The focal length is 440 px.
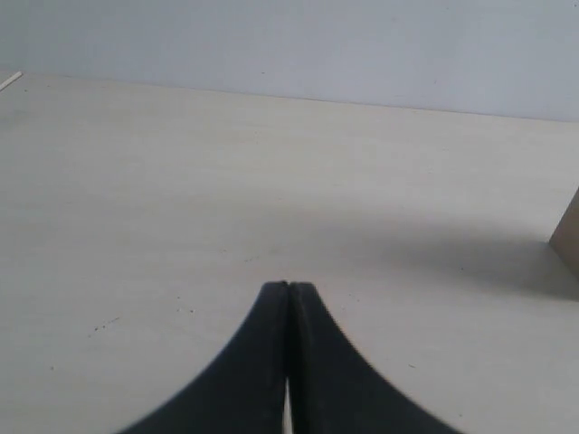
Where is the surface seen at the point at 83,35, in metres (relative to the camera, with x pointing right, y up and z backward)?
(-0.273, 0.216, -0.602)

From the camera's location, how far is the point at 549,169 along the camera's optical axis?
558 mm

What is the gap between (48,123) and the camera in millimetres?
534

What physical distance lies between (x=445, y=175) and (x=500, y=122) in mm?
206

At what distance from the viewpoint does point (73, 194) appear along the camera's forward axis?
42.7 cm

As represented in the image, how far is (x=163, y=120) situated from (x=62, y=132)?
115 mm

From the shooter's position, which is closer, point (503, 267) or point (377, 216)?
point (503, 267)

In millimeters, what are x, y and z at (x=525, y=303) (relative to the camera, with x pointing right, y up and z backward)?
(194, -87, -368)

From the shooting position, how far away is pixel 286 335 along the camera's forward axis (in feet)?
0.306

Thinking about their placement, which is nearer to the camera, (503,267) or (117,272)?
(117,272)

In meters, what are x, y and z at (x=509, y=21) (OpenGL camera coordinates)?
(0.292, 0.231, -0.591)

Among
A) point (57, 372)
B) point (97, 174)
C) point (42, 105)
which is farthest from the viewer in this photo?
point (42, 105)

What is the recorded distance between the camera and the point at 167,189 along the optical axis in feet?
1.475

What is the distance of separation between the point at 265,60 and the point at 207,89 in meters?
0.098

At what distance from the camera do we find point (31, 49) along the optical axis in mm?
614

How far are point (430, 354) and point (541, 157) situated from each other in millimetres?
384

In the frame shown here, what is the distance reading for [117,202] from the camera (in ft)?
1.392

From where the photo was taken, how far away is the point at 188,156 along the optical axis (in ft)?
1.650

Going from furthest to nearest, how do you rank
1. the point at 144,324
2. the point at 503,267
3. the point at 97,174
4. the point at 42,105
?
the point at 42,105 > the point at 97,174 > the point at 503,267 > the point at 144,324

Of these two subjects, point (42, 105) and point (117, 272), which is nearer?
point (117, 272)

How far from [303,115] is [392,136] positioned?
125mm

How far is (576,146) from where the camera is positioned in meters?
0.618

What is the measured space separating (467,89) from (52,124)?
55.9 cm
